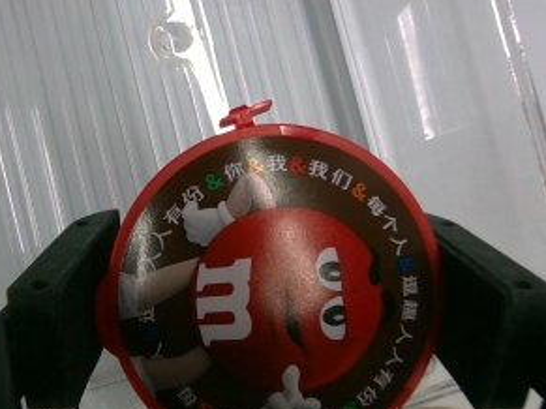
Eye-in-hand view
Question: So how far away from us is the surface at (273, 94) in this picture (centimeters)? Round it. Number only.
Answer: 17

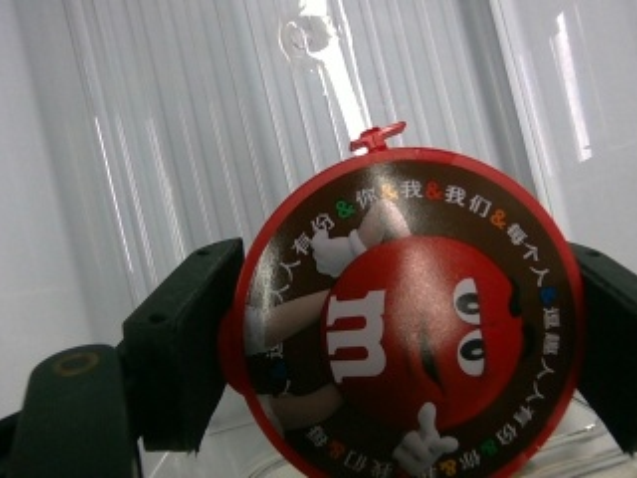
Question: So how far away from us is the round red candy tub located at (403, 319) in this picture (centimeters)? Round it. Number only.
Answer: 6

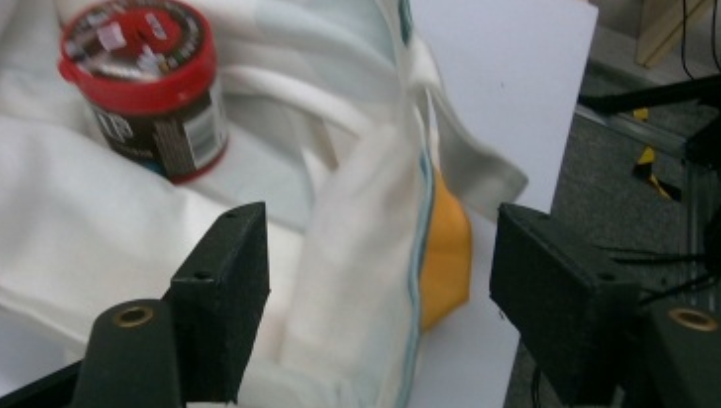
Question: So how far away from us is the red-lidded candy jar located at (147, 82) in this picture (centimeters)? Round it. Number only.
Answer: 18

